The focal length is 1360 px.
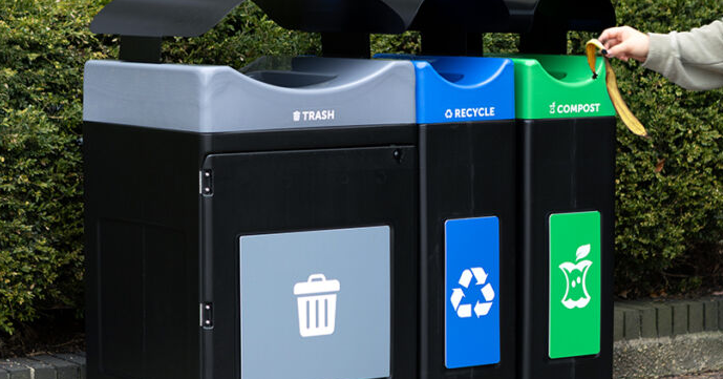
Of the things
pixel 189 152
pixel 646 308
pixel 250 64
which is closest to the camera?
pixel 189 152

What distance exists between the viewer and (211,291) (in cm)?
370

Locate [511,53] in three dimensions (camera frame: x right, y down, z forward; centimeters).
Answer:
(57, -52, 517)

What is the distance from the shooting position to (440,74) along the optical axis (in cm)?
442

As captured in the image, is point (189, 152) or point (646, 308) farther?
point (646, 308)

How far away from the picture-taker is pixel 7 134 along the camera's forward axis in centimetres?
430

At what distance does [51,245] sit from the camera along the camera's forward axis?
14.8 feet

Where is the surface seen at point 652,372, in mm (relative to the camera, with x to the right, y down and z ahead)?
(1151, 723, 5399)

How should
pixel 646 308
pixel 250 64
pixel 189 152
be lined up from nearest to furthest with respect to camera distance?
pixel 189 152 < pixel 250 64 < pixel 646 308

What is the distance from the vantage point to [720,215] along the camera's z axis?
5501 mm

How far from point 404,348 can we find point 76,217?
1222 mm

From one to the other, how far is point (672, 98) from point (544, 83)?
1.26 meters

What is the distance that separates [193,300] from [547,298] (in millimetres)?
1201

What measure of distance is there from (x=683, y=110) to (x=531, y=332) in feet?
4.81

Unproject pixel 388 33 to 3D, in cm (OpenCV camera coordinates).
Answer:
(9, -50, 438)

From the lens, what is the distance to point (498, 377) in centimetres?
426

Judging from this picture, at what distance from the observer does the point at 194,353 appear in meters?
3.74

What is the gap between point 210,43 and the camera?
4679 mm

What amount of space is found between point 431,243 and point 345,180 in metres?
0.37

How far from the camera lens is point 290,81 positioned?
4.27 m

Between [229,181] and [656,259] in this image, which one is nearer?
[229,181]

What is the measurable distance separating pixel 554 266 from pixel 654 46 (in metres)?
0.83

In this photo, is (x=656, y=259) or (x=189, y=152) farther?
(x=656, y=259)
